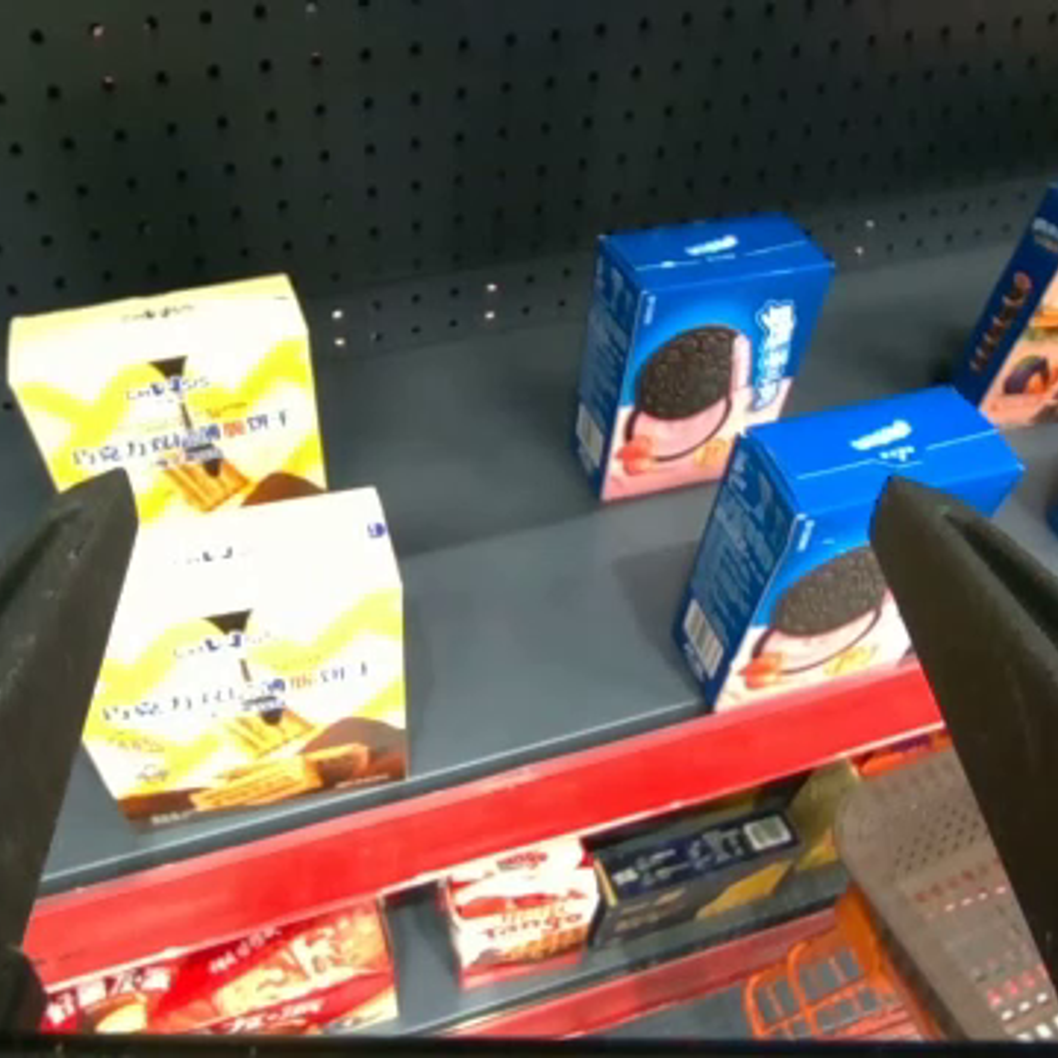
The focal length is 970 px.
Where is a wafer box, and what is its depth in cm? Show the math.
Pixel: (789, 621)
Edges: (717, 708), (923, 391)
Apparent size = √((923 - 717)² + (708 - 391)²) = 378 px
Physical size ≈ 16.8 cm
Distance = focal length · physical size / apparent size = 970 · 16.8 / 378 = 43.1 cm
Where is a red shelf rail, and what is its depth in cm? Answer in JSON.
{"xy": [248, 886], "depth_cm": 41.2}
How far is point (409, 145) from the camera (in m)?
0.560
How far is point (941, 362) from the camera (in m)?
0.650
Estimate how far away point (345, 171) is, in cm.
56.0
